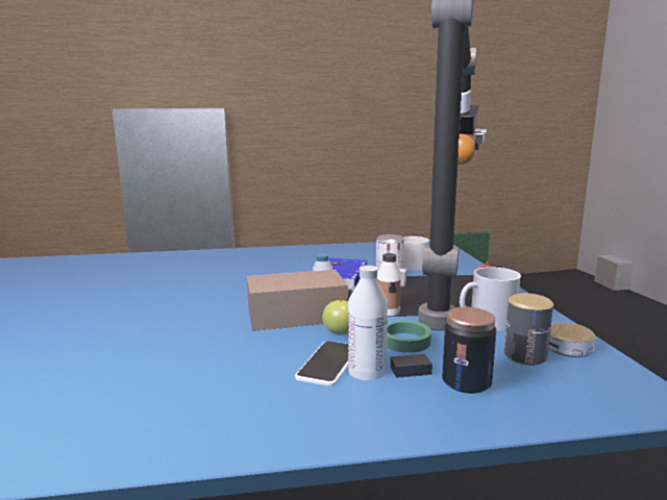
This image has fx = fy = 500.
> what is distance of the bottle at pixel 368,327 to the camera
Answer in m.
Around 0.80 meters.
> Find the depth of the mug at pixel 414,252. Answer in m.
Around 1.41 meters.
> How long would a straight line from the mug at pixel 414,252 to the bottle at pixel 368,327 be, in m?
My estimate is 0.64 meters.
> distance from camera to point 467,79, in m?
Somewhere near 1.22 meters.
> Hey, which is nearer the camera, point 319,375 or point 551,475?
Closer: point 319,375
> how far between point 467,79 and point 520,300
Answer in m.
I get 0.61 meters.
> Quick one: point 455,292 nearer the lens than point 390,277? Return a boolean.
false
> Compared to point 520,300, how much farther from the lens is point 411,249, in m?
0.53 meters farther.
